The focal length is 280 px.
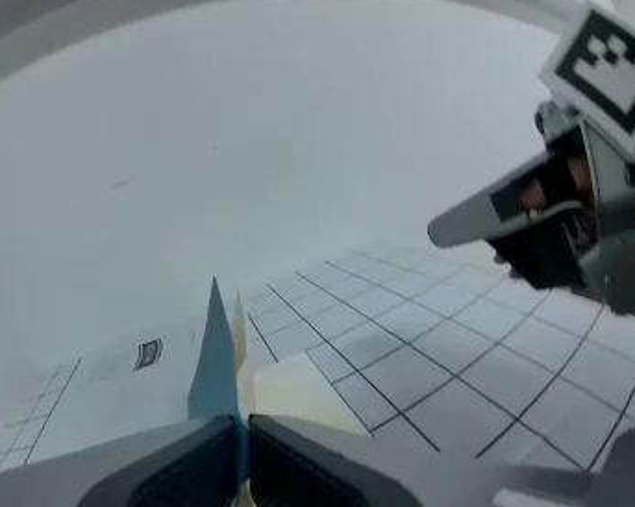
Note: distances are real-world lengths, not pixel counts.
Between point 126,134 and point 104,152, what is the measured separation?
0.051 m

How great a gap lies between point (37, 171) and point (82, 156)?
8.8cm

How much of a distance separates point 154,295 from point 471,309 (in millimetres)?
513

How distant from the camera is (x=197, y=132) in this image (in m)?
0.453

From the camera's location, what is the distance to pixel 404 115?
2.149 feet

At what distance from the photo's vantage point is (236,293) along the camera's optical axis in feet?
1.768

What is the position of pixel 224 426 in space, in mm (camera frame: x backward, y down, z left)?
(-85, 63, 31)

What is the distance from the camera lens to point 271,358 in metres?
0.325

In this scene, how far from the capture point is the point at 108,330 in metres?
0.426

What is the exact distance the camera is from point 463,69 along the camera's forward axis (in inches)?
28.80

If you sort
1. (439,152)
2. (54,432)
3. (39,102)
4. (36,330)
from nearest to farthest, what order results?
1. (54,432)
2. (39,102)
3. (36,330)
4. (439,152)

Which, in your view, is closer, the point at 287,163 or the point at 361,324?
the point at 361,324

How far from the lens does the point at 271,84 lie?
500 mm

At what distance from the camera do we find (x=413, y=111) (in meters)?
0.666

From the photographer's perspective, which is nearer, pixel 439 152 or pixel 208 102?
pixel 208 102

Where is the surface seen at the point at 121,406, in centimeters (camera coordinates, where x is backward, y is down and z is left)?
(-26.8, 19.8, 24.6)

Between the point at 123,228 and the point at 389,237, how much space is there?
583mm

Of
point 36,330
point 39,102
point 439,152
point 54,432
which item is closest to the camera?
point 54,432

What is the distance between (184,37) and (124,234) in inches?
14.96

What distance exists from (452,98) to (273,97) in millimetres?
516

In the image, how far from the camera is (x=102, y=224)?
399mm

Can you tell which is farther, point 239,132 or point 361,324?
point 239,132

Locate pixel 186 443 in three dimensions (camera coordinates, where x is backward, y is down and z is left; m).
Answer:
(-0.069, 0.060, 0.039)
